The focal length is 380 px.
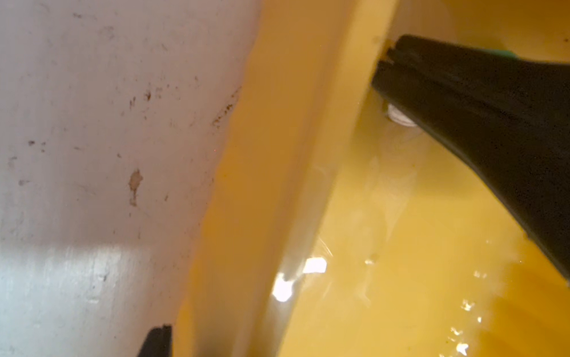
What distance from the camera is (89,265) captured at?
0.111 m

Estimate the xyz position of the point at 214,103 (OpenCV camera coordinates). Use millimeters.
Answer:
(-21, -21, 111)

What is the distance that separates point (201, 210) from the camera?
122 millimetres

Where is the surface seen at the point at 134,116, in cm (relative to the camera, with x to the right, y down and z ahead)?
(-4.3, -1.6, 10.2)

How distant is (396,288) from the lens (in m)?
0.164

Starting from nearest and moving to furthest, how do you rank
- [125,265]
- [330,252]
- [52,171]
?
[52,171] < [125,265] < [330,252]

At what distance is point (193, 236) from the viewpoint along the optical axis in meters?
0.124

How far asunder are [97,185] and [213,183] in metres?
0.035

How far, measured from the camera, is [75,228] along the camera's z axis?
0.345 feet

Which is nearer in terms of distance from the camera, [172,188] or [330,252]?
[172,188]

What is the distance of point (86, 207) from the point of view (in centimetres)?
10.5

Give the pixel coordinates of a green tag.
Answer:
(504, 53)

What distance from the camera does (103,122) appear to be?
98 millimetres

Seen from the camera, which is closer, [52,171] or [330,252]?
[52,171]

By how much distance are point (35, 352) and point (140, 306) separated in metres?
0.035

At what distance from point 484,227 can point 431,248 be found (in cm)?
2.4

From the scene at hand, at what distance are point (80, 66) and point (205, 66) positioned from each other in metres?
0.035

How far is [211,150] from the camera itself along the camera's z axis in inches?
4.57
